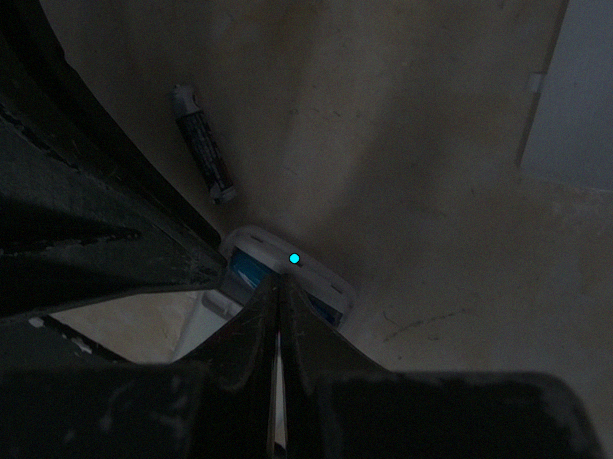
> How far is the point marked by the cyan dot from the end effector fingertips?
Approx. 1cm
